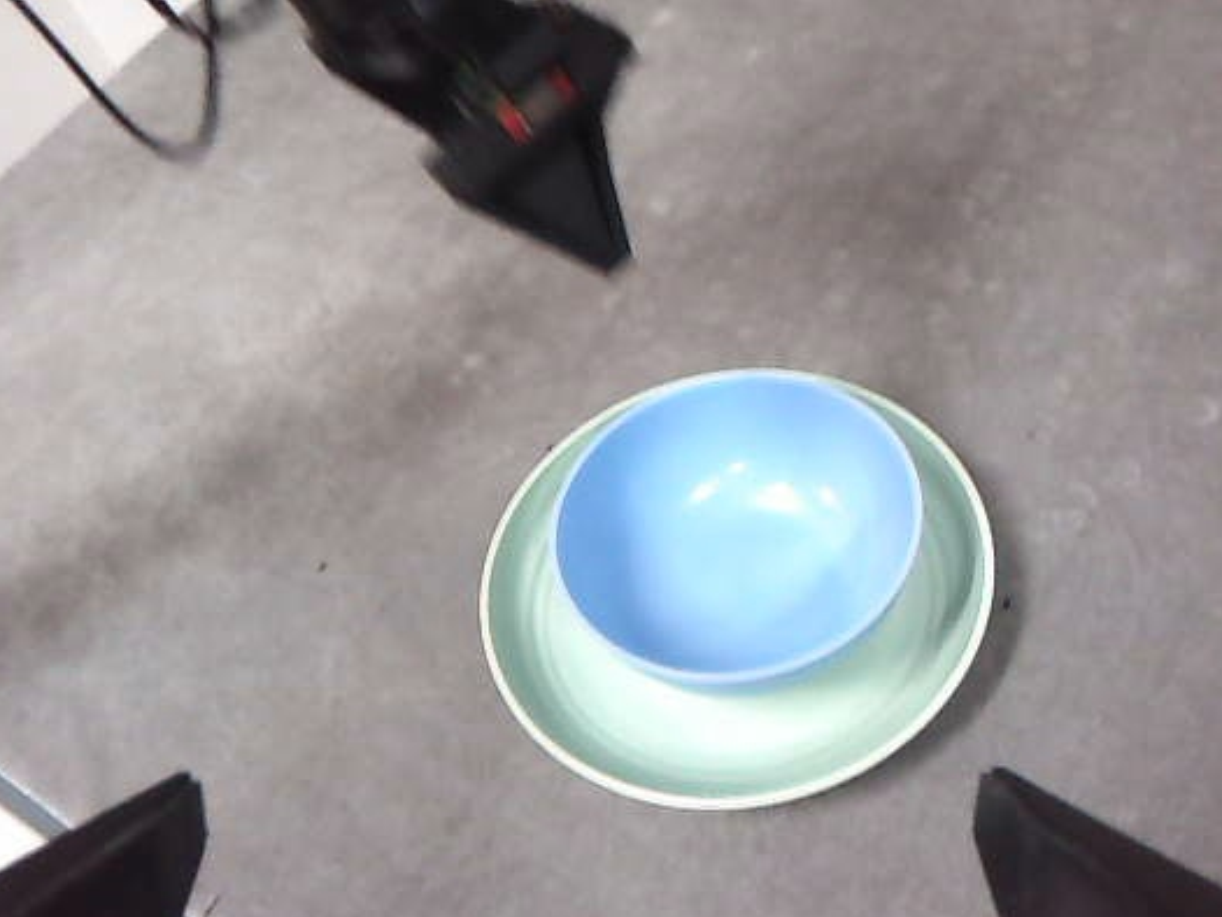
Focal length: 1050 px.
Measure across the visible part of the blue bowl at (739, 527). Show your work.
Physical span ≈ 13.1 cm
Opposite edges: (618, 647), (862, 404)
Span in the image = √((862 - 618)² + (647 - 404)²) = 344 px
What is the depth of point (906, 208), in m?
0.521
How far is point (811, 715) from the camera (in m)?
0.391
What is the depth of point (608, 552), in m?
0.425
